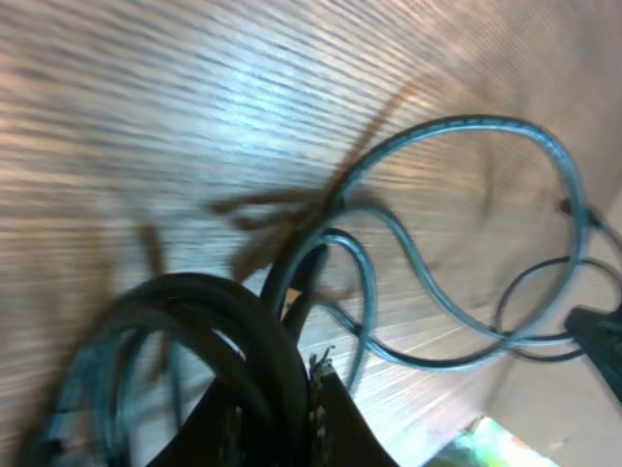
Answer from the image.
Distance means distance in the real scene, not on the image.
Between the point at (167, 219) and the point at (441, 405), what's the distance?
~44.6 cm

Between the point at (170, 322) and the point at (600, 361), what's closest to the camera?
the point at (170, 322)

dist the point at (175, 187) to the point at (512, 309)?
~47.0 cm

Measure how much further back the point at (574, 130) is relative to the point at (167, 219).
~22.3 cm

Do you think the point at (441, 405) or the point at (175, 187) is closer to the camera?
the point at (175, 187)

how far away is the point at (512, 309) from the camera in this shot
~48.8 cm

